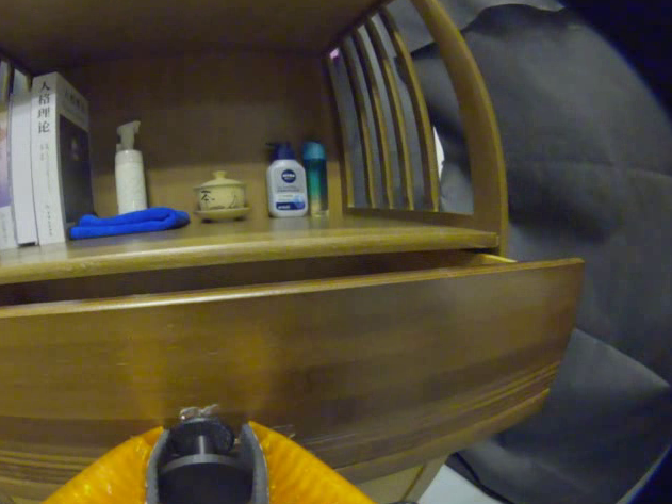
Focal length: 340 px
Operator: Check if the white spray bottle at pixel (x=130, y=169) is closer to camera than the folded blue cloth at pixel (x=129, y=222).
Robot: no
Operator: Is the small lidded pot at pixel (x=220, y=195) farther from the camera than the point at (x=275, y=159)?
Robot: no
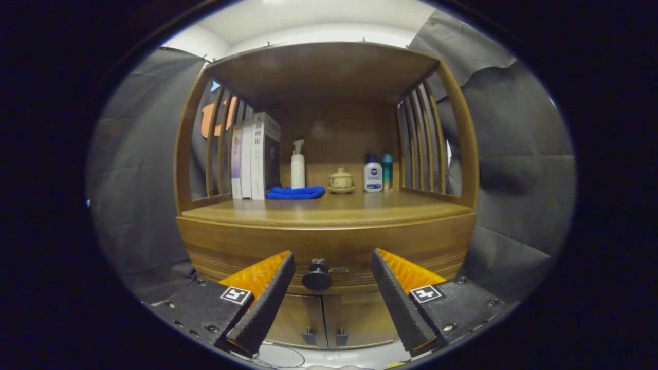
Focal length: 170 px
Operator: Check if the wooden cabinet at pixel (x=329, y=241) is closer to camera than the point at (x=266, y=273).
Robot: no
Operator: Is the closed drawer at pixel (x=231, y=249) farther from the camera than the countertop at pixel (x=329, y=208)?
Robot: no
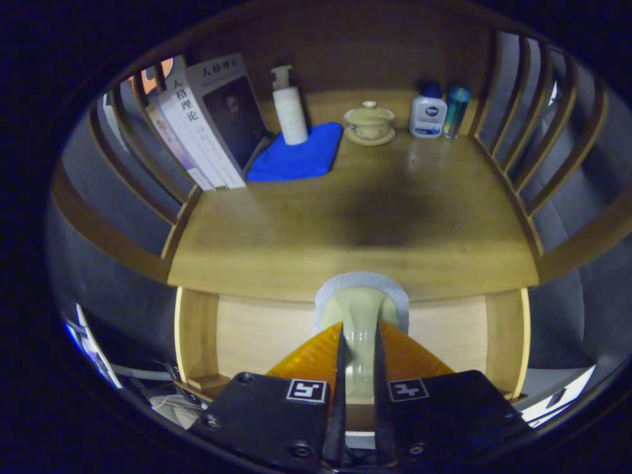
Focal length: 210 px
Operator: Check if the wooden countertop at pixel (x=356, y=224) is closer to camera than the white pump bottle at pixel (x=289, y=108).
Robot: yes
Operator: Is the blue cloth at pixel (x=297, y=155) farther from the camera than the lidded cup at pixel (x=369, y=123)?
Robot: yes
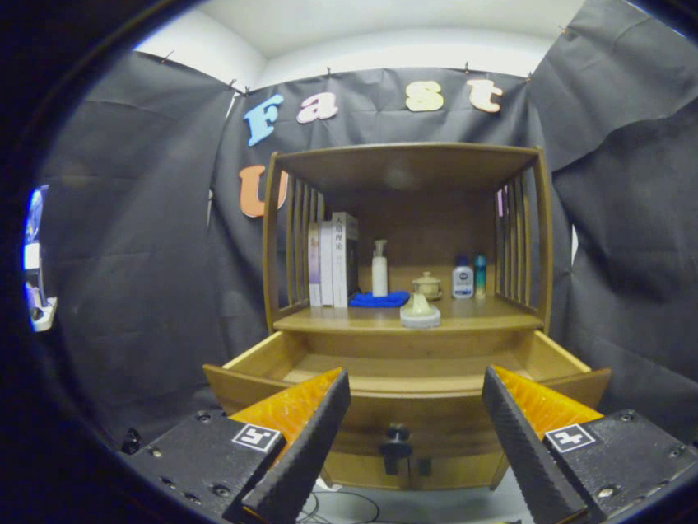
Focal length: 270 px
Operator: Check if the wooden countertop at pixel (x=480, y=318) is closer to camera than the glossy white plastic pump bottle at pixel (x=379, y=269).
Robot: yes
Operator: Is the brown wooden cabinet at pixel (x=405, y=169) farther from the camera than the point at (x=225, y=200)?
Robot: no
